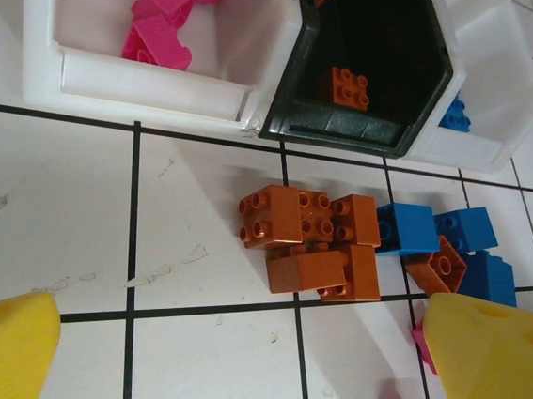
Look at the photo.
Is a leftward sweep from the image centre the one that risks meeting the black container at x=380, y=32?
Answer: No
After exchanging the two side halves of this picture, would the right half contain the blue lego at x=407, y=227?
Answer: No
